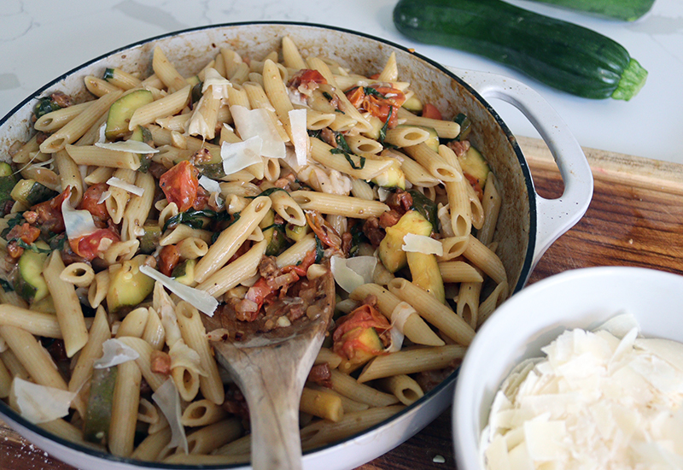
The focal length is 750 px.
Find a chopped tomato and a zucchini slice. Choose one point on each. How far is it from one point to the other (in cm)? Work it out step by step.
Chopped tomato: pixel (378, 101), depth ≈ 44.2 cm
Zucchini slice: pixel (125, 112), depth ≈ 41.1 cm
Gap across the image ≈ 14.1 cm
Depth gap = 44.2 - 41.1 = 3.1 cm
Total distance = √(gap across the image² + depth gap²) = √(14.1² + 3.1²) = 14.4 cm
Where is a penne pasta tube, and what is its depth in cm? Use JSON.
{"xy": [412, 361], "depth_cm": 35.8}
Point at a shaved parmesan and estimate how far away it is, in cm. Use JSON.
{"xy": [184, 291], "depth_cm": 36.1}
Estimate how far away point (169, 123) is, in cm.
41.1
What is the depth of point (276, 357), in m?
0.330
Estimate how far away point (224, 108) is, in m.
0.425
